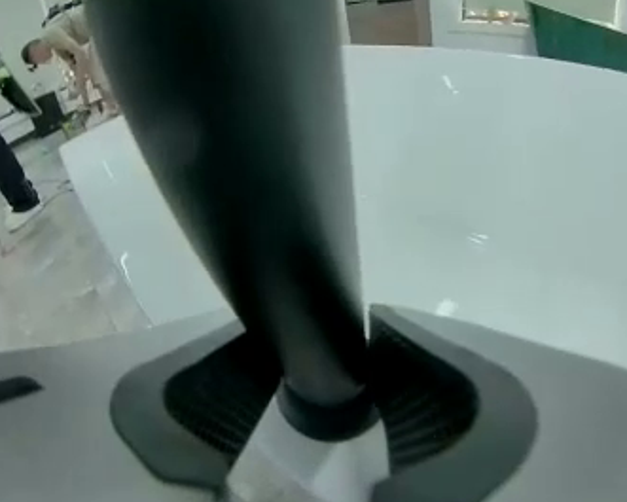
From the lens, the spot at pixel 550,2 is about 162.5 centimetres away.
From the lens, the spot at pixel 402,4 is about 207.2 centimetres away.
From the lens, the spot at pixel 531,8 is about 142.7 centimetres away.
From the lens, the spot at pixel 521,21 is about 192.8 centimetres away.
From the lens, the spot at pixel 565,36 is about 134.8 centimetres away.
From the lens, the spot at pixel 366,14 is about 236.5 centimetres away.
